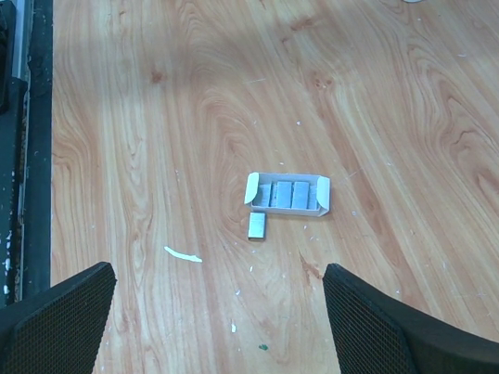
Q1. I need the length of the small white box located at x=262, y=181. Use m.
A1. 0.066

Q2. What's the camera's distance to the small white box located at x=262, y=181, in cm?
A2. 32.8

